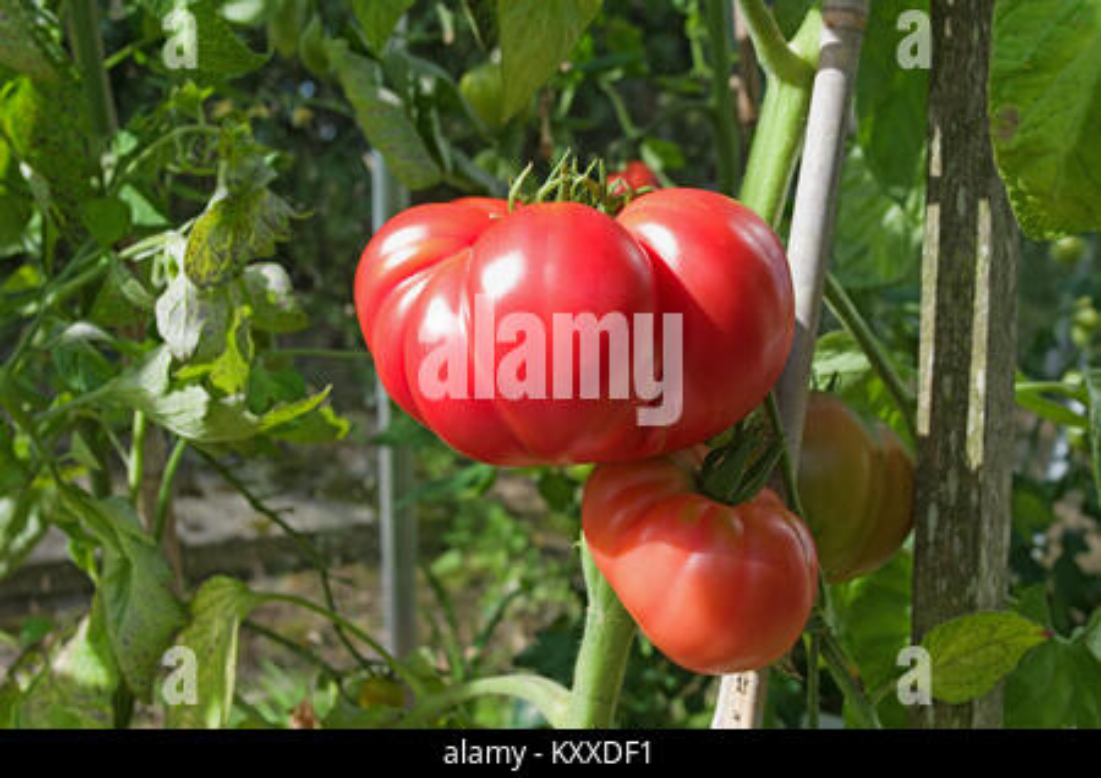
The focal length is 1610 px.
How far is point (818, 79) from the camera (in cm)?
47.1
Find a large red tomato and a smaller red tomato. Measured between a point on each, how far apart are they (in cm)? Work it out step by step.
Large red tomato: at (576, 267), depth ≈ 41.4 cm
Smaller red tomato: at (700, 563), depth ≈ 43.7 cm
Difference across the image ≈ 8.6 cm
Depth difference = 43.7 − 41.4 = 2.3 cm
Distance = √(difference across the image² + depth difference²) = √(8.6² + 2.3²) = 8.9 cm
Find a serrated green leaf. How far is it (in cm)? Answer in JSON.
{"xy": [196, 404], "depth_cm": 56.2}
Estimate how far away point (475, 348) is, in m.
0.42
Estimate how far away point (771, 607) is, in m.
0.44
